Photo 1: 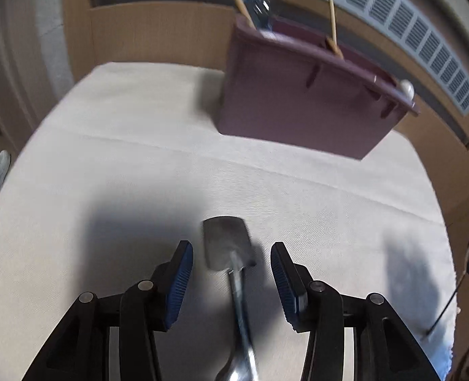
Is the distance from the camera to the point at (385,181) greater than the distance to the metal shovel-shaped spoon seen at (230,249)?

yes

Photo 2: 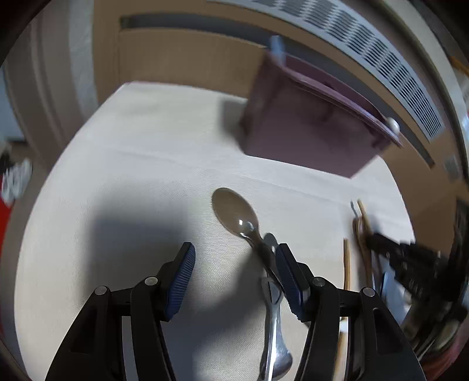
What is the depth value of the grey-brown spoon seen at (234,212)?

5.8 in

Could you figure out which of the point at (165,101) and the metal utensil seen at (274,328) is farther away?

the point at (165,101)

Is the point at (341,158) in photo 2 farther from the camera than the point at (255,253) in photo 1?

yes

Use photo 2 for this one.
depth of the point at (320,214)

6.9 in

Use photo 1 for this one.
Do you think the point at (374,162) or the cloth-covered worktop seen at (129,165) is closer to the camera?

the cloth-covered worktop seen at (129,165)

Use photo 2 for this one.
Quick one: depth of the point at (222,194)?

6.0 in

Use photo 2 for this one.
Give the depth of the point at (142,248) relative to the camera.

4.4 in

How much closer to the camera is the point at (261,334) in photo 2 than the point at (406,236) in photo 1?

2.8 in

